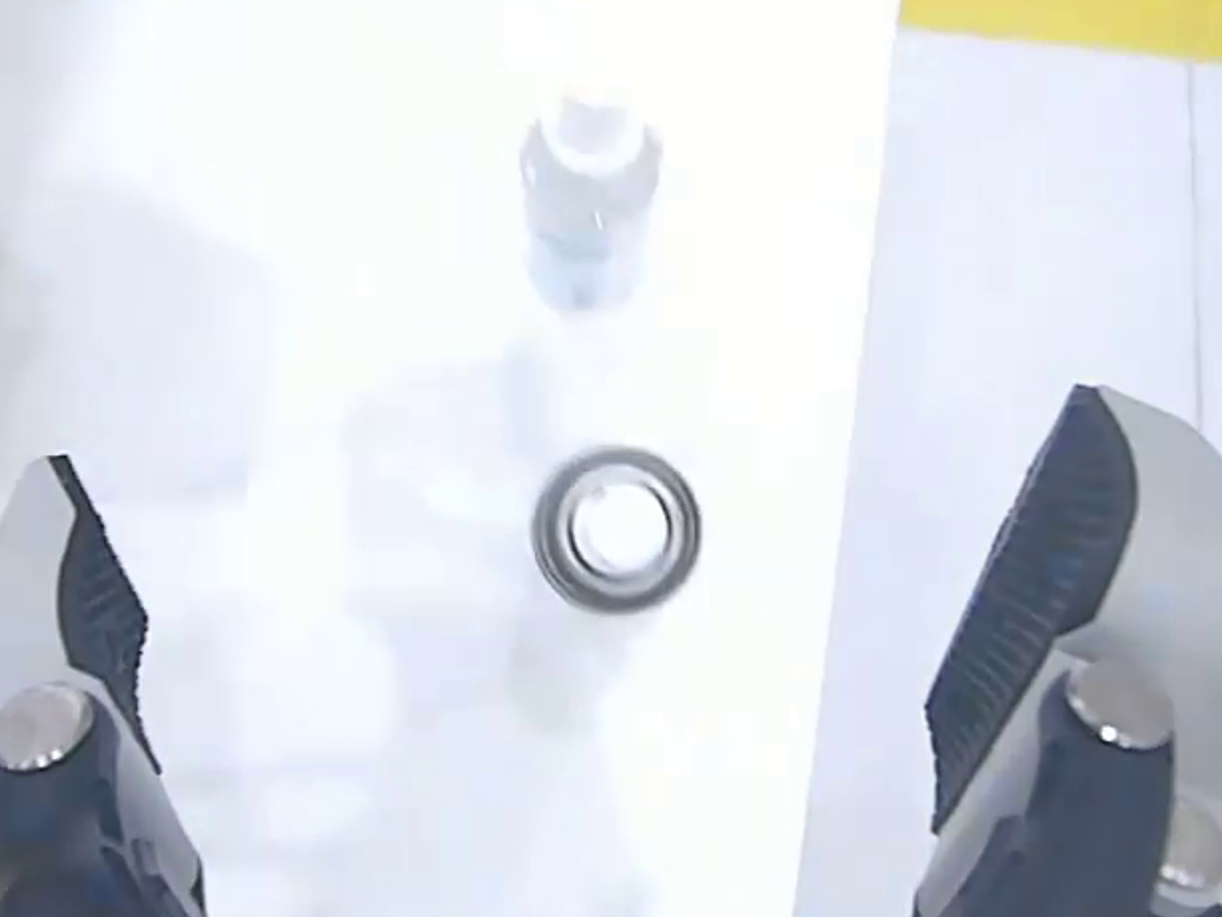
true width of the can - 6 cm
